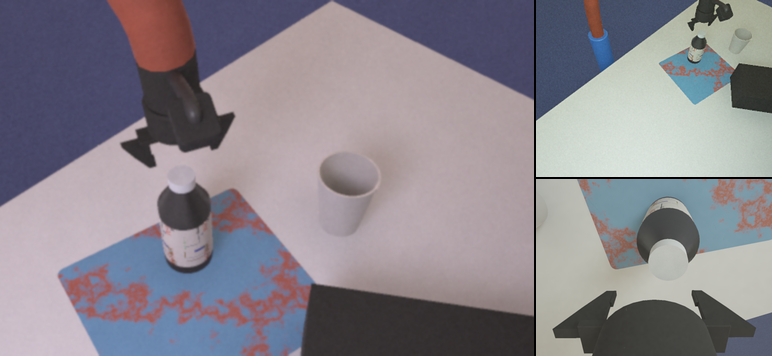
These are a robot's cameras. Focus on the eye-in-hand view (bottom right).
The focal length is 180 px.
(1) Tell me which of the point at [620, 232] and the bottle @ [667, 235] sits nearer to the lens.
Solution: the bottle @ [667, 235]
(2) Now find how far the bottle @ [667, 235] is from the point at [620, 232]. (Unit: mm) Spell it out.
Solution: one hundred fifty-one millimetres
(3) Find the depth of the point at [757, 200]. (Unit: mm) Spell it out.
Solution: two hundred fifty-one millimetres
